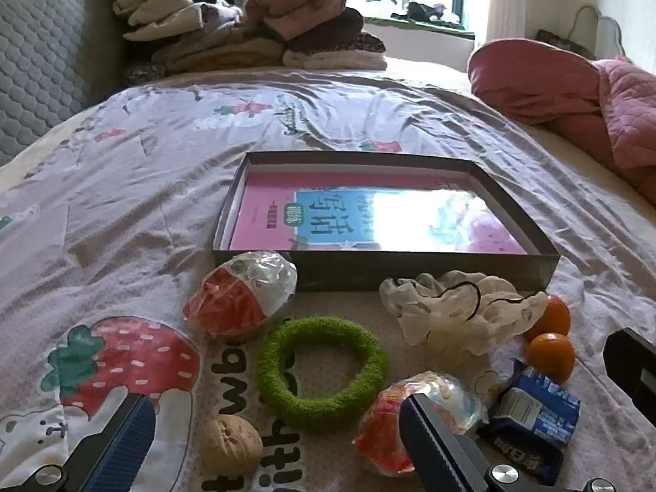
Treated as a south-up map, would the blue snack packet at (533, 422) lie to the north of the pink book? yes
In the camera image, which way should you move to go from the white scrunchie toward the pink book, left or right? left
Which direction, left or right as seen in the image, should the pink book be nudged to get it farther from the walnut? right
If the photo is trimmed a little at a time from the bottom, which of the pink book or the walnut gets cut off first? the walnut
After a horizontal flip of the image, would the walnut sit on the right side of the blue snack packet at (533, 422)? yes
